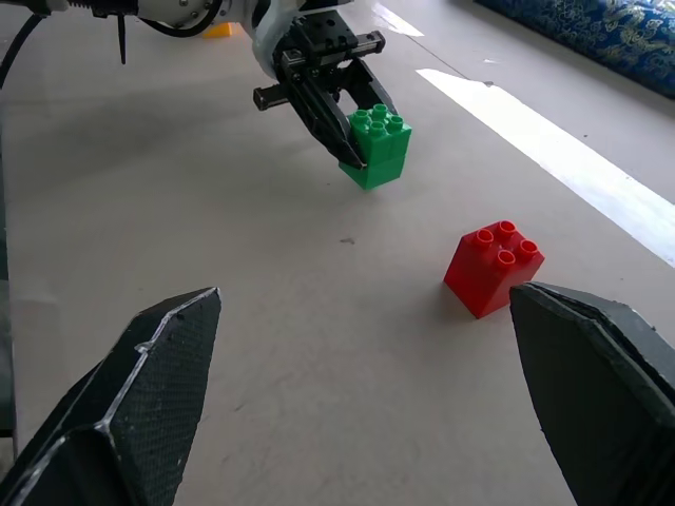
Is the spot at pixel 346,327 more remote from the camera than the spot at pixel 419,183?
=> No
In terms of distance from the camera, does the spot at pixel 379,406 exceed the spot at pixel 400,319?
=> No
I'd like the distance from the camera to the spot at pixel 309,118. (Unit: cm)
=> 25.2 centimetres
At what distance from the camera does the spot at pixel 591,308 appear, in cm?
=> 7.4 centimetres
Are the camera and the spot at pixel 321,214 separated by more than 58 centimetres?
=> No
